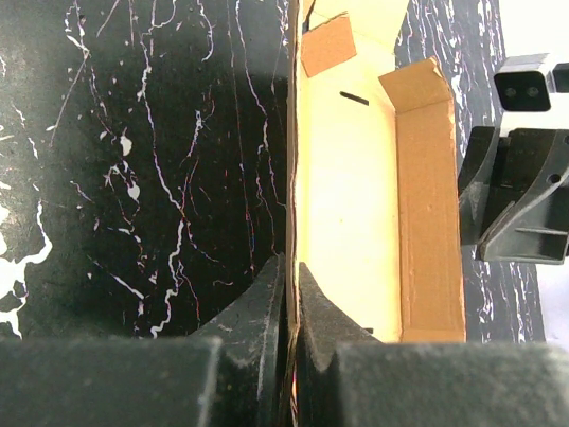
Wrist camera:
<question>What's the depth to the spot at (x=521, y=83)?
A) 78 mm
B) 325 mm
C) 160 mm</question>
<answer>B) 325 mm</answer>
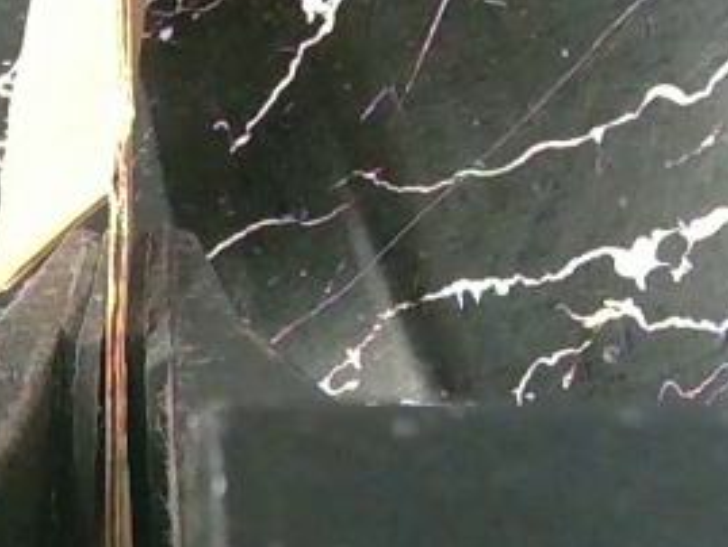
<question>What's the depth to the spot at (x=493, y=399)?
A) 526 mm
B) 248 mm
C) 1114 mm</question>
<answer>B) 248 mm</answer>
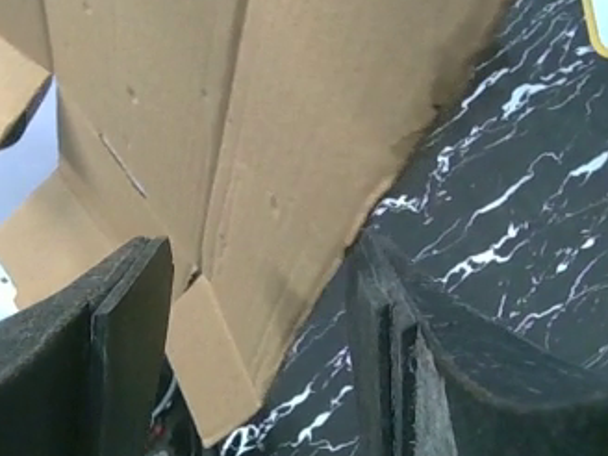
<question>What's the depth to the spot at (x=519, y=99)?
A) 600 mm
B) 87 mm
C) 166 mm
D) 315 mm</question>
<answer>A) 600 mm</answer>
